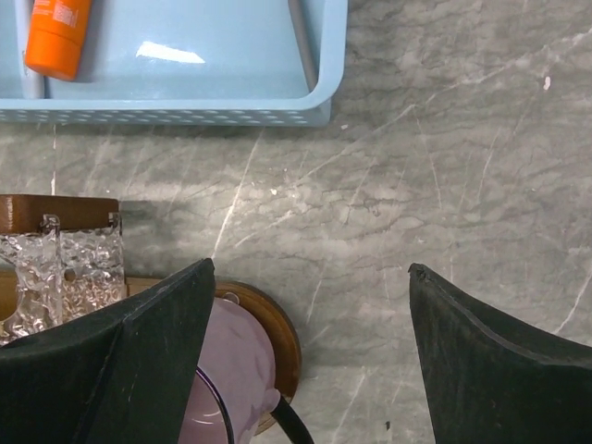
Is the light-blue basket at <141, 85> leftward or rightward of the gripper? left
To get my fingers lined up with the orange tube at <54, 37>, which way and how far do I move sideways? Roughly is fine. left: 17 cm
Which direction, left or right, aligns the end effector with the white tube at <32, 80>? left
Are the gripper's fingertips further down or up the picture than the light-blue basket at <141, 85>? down
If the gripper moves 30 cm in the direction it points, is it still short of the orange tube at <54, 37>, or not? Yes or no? no
